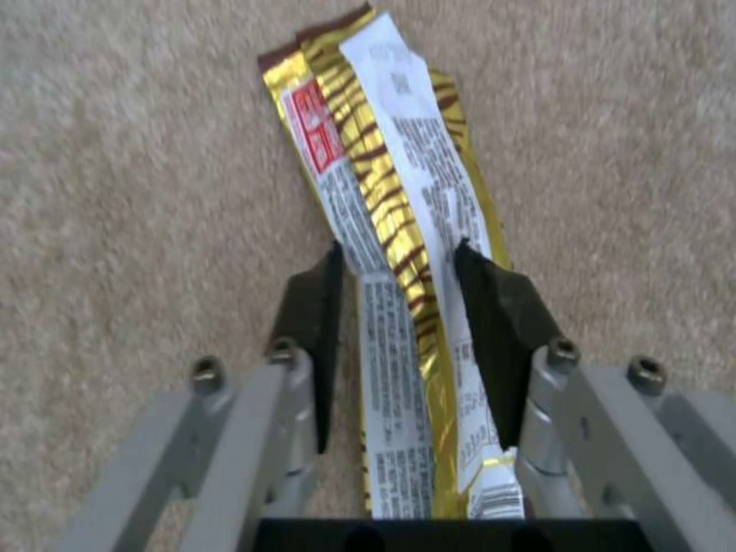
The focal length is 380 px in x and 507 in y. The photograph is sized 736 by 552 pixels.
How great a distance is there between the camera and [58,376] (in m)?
0.150

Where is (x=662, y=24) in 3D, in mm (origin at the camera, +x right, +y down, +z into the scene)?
(137, -88, 172)

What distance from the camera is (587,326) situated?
166mm

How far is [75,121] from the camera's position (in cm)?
15.4

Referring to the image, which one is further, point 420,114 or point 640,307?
point 640,307

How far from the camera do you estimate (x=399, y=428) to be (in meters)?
0.134

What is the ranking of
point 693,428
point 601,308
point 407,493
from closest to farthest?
point 693,428
point 407,493
point 601,308

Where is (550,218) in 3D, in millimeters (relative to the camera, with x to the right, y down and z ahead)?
(82, -20, 168)

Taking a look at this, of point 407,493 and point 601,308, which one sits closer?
point 407,493

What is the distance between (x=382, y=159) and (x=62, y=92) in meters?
0.137

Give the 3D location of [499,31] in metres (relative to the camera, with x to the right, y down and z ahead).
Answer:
(0.060, -0.084, 0.169)

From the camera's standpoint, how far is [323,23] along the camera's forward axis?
0.519 feet

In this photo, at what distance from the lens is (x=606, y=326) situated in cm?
16.6

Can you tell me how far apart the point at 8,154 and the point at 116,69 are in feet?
0.163

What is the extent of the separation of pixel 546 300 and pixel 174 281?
0.525ft

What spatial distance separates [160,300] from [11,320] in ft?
0.194

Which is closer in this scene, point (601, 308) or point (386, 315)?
point (386, 315)

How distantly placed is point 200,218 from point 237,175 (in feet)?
0.067

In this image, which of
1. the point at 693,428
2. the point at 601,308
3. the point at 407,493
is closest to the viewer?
the point at 693,428

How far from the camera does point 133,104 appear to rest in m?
0.156

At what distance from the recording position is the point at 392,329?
13.5 centimetres

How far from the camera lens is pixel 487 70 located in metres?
0.168

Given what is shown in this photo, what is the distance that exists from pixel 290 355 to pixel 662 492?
0.065 metres
